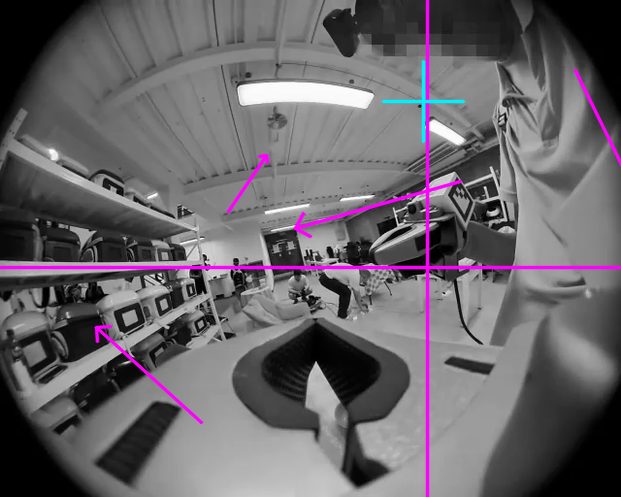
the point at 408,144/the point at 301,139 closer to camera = point at 301,139
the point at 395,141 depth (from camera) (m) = 2.22
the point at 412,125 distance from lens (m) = 1.76
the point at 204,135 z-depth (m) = 1.31
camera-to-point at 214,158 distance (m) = 1.81
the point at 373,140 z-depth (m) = 2.19
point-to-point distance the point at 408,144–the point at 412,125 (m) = 0.62
